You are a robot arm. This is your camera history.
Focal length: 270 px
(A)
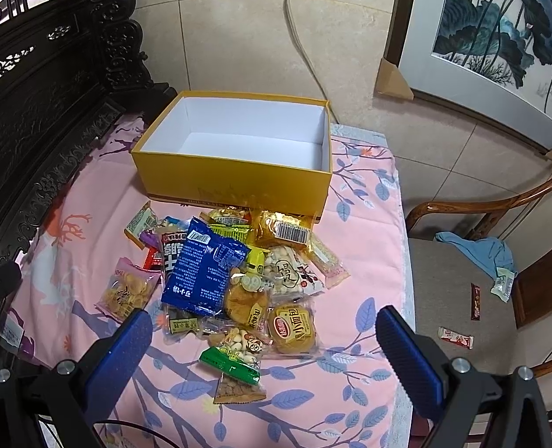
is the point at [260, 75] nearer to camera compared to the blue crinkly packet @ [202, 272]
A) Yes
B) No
B
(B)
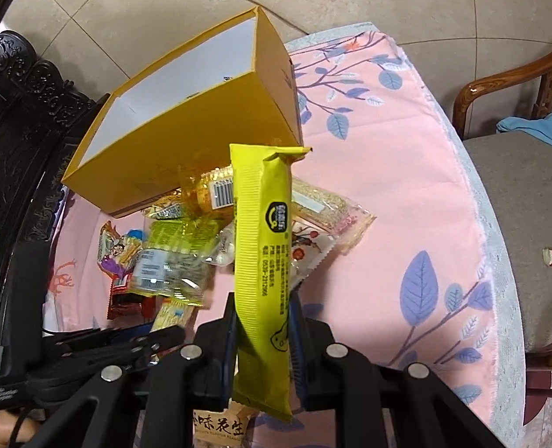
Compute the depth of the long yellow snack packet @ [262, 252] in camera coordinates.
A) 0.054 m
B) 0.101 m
B
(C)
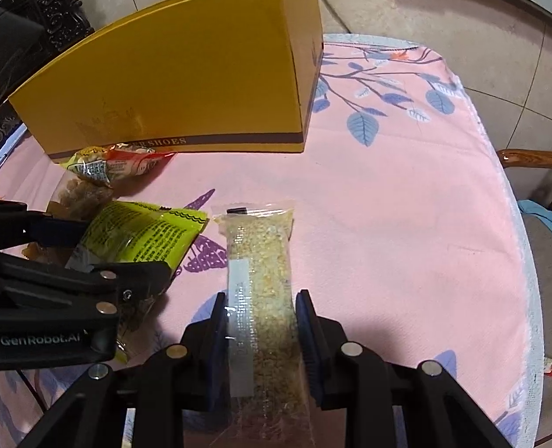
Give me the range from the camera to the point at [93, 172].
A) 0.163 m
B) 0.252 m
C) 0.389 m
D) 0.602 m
A
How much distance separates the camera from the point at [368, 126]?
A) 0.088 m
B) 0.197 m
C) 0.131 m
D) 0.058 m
B
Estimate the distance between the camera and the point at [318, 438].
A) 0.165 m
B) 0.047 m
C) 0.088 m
C
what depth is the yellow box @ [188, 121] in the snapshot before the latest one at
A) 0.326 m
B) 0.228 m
B
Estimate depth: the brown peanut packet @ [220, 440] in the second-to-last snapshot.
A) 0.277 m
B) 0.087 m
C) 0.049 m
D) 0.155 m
D
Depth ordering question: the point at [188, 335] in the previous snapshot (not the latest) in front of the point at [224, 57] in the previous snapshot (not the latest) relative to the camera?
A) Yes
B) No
A
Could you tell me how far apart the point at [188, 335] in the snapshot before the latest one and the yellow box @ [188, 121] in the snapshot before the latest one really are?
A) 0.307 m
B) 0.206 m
B
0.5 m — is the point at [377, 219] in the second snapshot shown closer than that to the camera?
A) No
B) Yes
B
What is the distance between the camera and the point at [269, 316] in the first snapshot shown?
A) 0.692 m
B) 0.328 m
B
